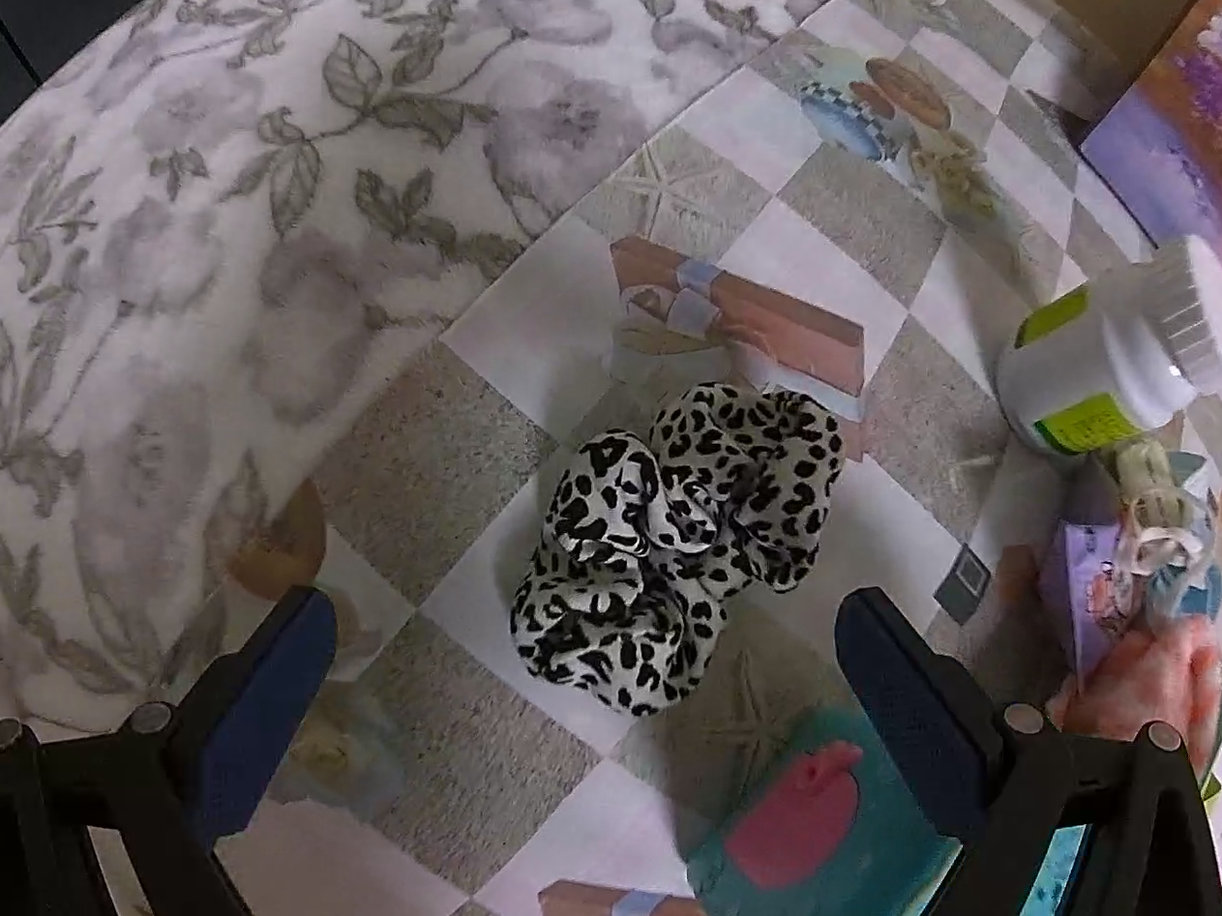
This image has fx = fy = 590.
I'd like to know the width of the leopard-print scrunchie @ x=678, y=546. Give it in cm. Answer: 6
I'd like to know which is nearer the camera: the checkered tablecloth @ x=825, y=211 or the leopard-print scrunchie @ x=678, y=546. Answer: leopard-print scrunchie
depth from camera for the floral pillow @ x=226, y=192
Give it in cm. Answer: 18
